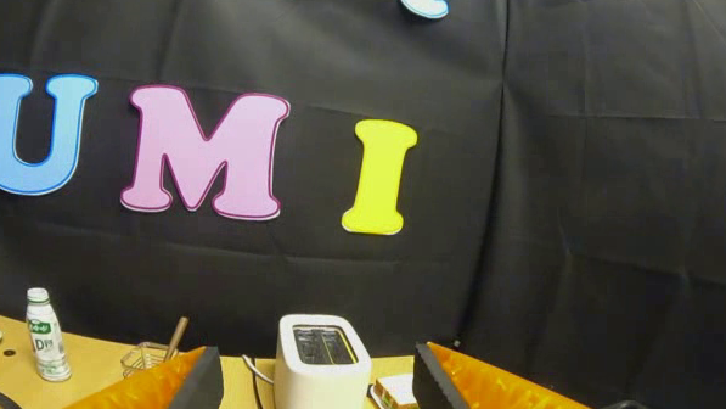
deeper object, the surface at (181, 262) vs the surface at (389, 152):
the surface at (389, 152)
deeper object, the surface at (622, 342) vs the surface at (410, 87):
the surface at (410, 87)
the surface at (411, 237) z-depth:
105.3 cm
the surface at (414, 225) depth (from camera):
105.4 cm
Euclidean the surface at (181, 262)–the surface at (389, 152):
60.3 cm
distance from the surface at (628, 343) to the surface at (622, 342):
1.8 cm
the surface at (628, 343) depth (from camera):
74.9 cm
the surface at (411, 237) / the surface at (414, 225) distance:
3.8 cm
